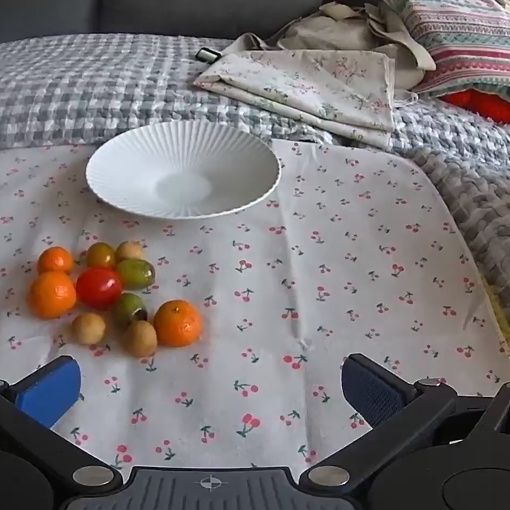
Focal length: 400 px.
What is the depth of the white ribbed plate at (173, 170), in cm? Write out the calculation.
Real span ≈ 21.7 cm
Opposite edges: (86, 169), (280, 169)
Apparent span = 280 − 86 = 194 px
Distance = focal length × real span ÷ apparent span = 400 × 21.7 ÷ 194 = 44.7 cm
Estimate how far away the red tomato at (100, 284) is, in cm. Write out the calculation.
Real span ≈ 3.7 cm
Opposite edges: (86, 304), (111, 269)
Apparent span = √((111 − 86)² + (304 − 269)²) = 43 px
Distance = focal length × real span ÷ apparent span = 400 × 3.7 ÷ 43 = 34.4 cm
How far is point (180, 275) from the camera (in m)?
0.37
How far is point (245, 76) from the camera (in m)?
0.59
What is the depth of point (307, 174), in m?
0.50
